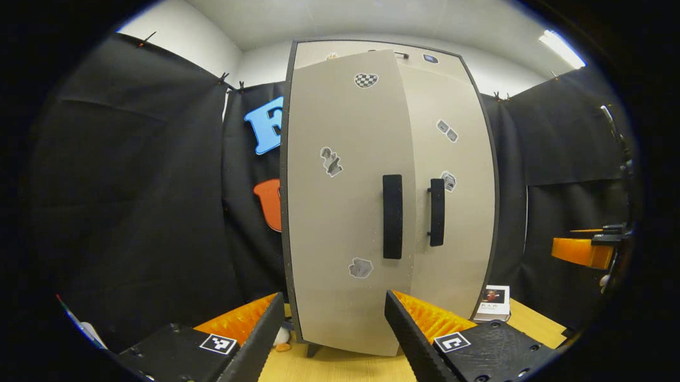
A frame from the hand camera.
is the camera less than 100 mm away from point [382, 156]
no
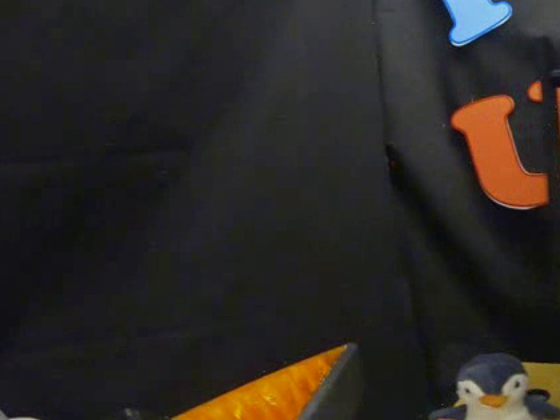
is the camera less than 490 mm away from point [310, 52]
no
